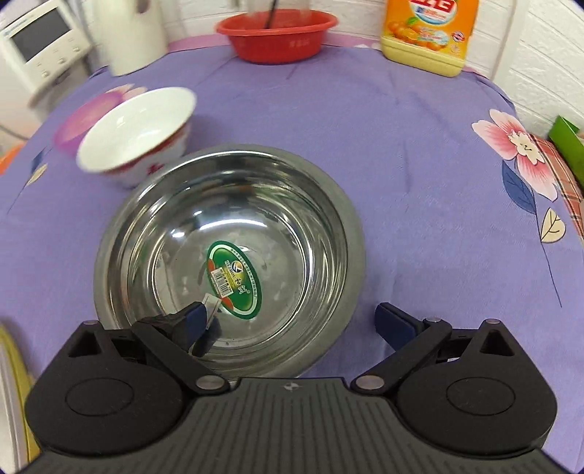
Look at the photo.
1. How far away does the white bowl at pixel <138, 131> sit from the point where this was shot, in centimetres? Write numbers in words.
twenty-three centimetres
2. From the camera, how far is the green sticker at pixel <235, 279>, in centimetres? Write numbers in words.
fourteen centimetres
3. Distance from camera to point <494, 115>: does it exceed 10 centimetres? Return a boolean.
true
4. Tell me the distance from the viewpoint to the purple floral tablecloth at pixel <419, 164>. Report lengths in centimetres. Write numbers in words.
twenty-two centimetres
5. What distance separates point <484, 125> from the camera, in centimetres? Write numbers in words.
twenty-six centimetres
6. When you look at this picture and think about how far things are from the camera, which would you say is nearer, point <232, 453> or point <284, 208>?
point <232, 453>
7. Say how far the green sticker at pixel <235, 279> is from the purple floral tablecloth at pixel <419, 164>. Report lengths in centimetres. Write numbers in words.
eighteen centimetres
